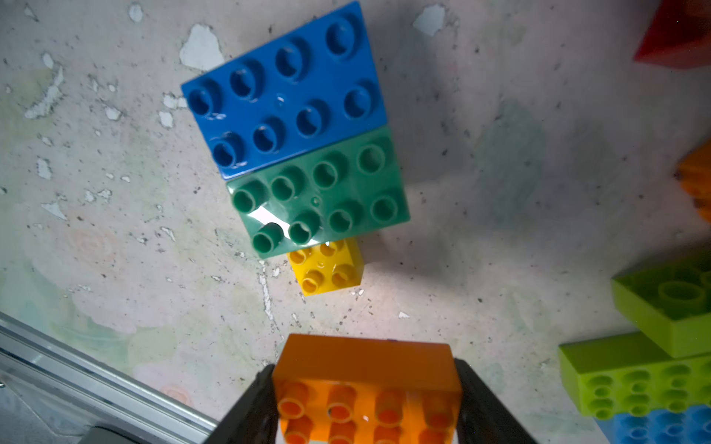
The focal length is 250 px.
alignment move for the orange brick at [361, 357]? (in cm) A rough figure will do. Don't use digits.
Answer:
right by zero centimetres / up by one centimetre
